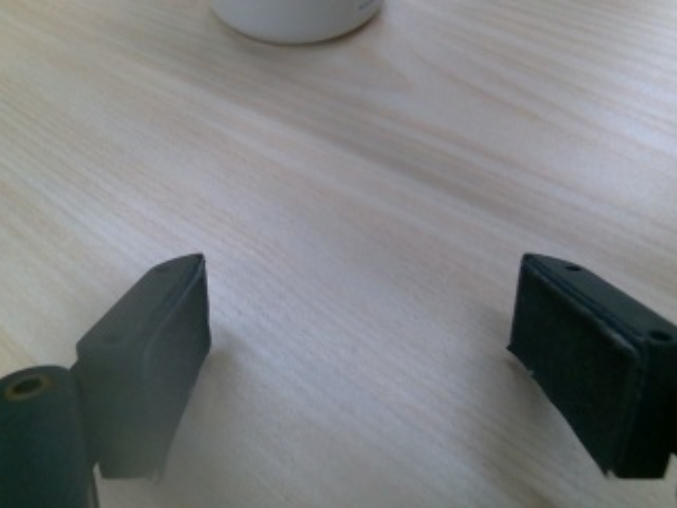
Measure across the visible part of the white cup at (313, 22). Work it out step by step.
Actual size ≈ 5.1 cm
Endpoints: (225, 22), (364, 22)
Size in the image = 364 − 225 = 139 px
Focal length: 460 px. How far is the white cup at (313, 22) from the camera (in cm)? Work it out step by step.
Depth = focal length × actual size / size in the image = 460 × 5.1 / 139 = 16.9 cm
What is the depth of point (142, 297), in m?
0.076
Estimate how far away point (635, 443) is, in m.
0.066
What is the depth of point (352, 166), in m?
0.140
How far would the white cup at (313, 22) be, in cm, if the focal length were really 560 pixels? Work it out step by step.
Depth = focal length × actual size / size in the image = 560 × 5.1 / 139 = 20.5 cm
